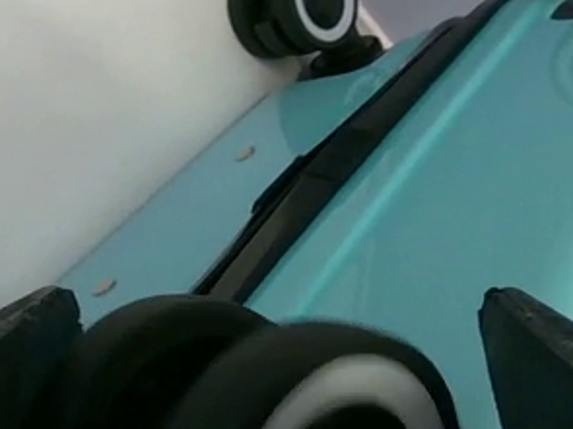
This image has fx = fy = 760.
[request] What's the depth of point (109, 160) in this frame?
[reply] 0.34 m
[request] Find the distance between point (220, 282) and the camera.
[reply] 0.23 m
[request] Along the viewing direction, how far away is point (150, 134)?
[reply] 0.36 m
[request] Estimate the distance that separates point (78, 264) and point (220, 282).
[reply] 0.11 m
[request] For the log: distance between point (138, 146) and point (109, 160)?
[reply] 0.02 m
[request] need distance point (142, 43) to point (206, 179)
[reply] 0.08 m
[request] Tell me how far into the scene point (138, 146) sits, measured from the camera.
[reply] 0.35 m
